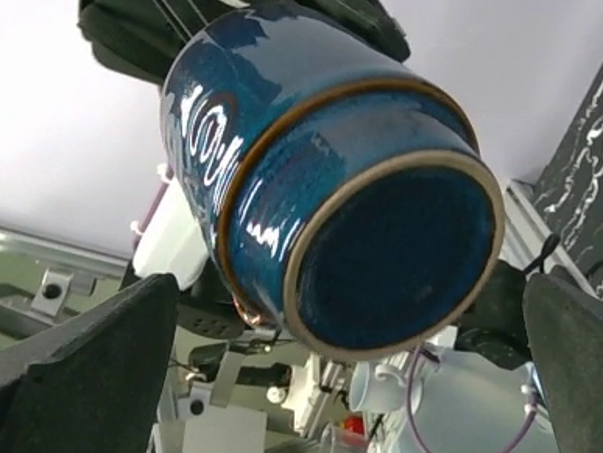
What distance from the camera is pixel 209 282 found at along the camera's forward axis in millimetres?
562

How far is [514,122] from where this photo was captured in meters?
0.809

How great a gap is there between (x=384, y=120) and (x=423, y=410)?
35.35 inches

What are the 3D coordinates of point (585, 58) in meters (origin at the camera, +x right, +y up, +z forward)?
(0.361, 0.214, 0.739)

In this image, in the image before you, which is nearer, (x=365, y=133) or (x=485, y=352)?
(x=365, y=133)

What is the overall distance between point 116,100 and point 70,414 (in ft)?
2.445

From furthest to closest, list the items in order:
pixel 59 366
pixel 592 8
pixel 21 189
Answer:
pixel 21 189
pixel 592 8
pixel 59 366

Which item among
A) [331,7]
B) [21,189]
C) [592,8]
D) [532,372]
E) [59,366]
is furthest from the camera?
[21,189]

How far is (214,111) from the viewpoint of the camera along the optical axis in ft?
0.434

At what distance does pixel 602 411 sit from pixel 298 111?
0.075m

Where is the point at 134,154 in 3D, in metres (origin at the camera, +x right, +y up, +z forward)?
(-0.219, 0.096, 0.827)

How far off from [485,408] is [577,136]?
356 millimetres

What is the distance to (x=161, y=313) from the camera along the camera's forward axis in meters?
0.141

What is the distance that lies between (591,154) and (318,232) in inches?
25.78

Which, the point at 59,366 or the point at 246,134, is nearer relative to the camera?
the point at 59,366

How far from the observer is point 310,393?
152.1 cm

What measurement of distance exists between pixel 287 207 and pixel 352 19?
0.268 feet

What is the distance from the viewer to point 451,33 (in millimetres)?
754

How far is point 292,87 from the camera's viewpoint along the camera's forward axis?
0.119 metres

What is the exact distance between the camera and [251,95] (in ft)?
0.409

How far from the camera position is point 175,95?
15.3cm

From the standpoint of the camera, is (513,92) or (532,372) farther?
(513,92)

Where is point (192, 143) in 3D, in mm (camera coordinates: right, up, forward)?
(-24, 18, 138)
